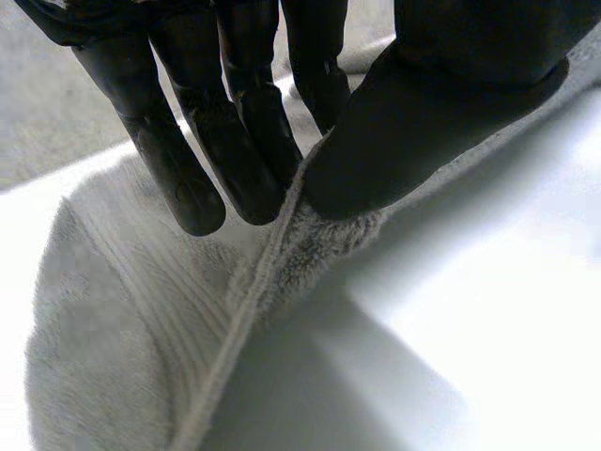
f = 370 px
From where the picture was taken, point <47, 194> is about 516 mm away.
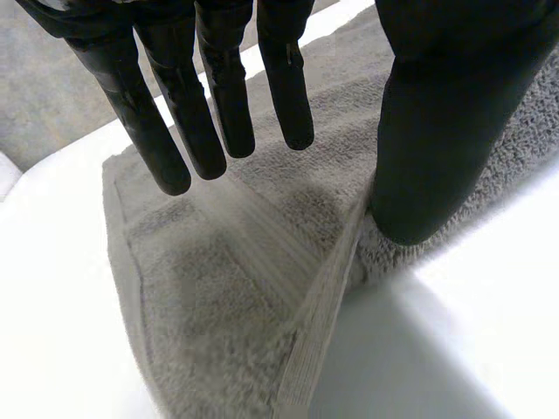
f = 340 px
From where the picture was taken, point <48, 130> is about 603 mm away.
